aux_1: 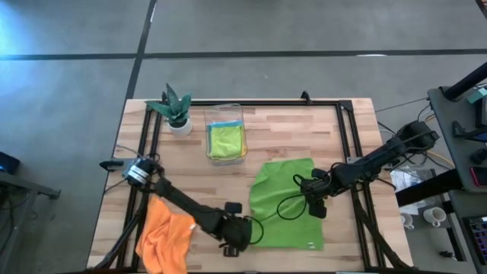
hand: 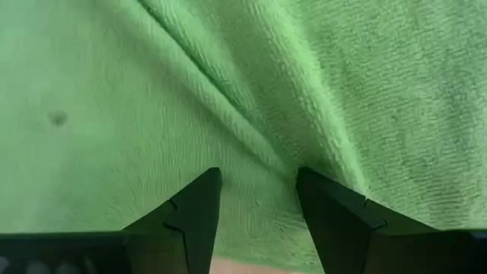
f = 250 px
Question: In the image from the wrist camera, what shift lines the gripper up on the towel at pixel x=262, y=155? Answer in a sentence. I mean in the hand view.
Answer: Go 0.003 m to the left and 0.013 m up.

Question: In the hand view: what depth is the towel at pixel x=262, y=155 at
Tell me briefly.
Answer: Estimated at 0.101 m.

